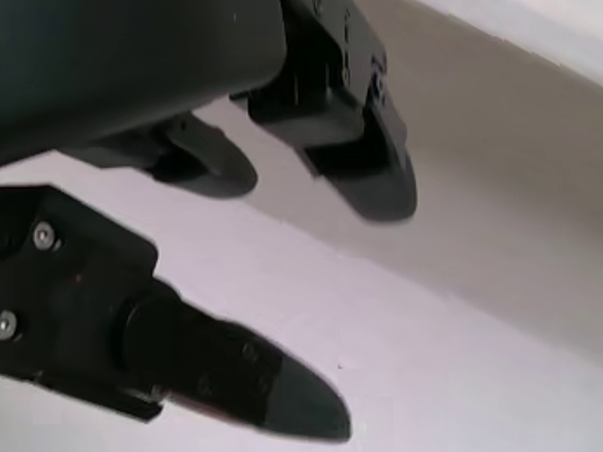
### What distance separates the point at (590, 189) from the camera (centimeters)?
The point at (590, 189) sits 51.0 cm from the camera.

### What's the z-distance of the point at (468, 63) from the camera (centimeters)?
The range from the camera to the point at (468, 63) is 47.7 cm.

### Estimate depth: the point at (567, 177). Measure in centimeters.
The depth of the point at (567, 177) is 50.7 cm.

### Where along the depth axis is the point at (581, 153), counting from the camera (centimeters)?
The camera sees the point at (581, 153) at a depth of 50.1 cm.

